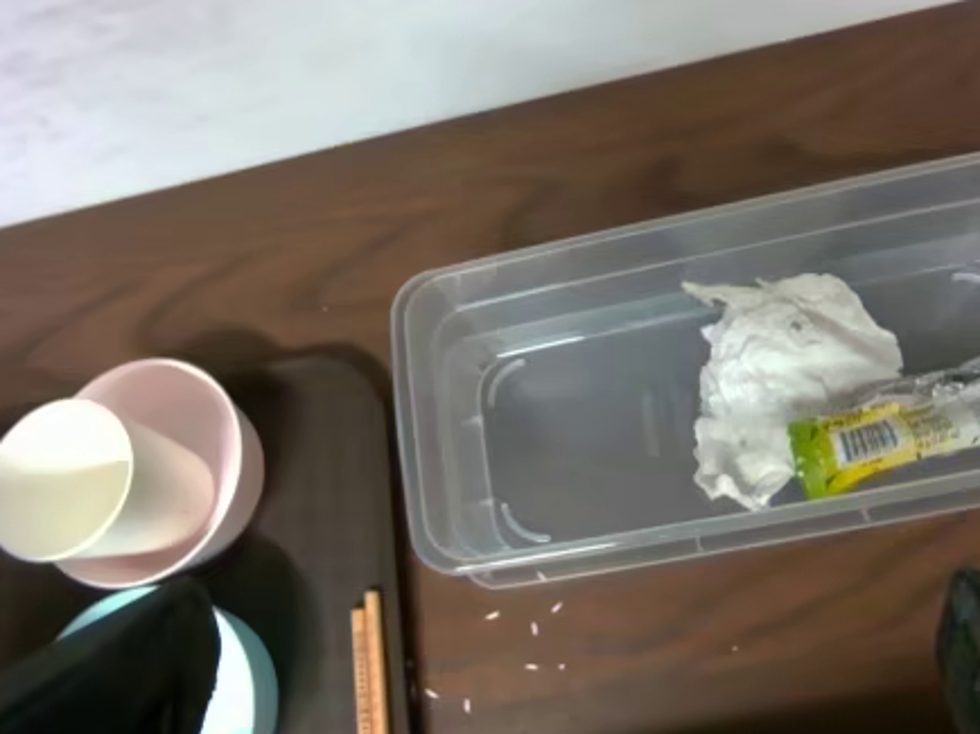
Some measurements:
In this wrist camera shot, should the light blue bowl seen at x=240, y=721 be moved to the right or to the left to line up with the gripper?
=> Right
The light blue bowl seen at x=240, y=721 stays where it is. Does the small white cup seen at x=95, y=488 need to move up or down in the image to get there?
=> Down
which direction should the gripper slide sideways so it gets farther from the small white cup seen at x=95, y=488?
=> Right
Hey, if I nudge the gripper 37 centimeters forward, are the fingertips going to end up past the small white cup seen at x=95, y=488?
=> Yep
